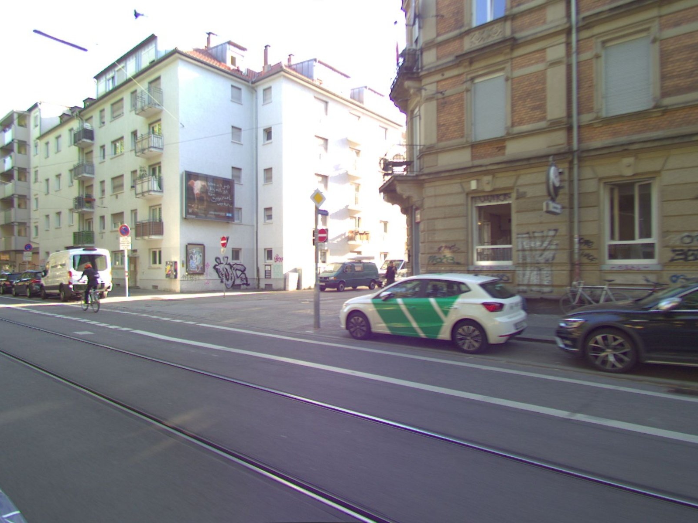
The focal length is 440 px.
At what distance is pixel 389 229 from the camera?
39.3 m

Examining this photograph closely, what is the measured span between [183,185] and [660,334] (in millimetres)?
24629

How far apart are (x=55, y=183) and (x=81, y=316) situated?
3189 centimetres

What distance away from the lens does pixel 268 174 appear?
2976cm

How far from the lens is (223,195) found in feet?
92.0

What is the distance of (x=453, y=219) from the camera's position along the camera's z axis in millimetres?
14983

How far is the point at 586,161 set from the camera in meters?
12.8

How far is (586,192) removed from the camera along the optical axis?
1279 centimetres

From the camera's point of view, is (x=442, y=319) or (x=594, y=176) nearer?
(x=442, y=319)

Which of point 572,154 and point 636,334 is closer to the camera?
point 636,334

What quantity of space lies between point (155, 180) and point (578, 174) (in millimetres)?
23483

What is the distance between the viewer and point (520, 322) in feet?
27.5

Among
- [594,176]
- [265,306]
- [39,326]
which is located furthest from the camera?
[265,306]

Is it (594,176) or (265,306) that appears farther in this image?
(265,306)

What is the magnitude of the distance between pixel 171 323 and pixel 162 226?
1653 centimetres

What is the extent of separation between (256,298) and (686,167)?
59.6 feet

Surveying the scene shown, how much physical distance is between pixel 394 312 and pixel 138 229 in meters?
23.6

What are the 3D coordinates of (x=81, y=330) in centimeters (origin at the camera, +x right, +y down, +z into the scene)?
(-676, 169, 1058)

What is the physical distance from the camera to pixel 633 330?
6900 millimetres

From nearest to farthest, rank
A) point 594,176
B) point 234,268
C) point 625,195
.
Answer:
point 594,176 < point 625,195 < point 234,268

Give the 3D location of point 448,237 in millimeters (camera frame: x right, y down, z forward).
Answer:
(3363, -803, 15083)

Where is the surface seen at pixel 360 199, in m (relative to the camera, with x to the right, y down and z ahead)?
(0.96, -4.92, 35.93)

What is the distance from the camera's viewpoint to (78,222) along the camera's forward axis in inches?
1381
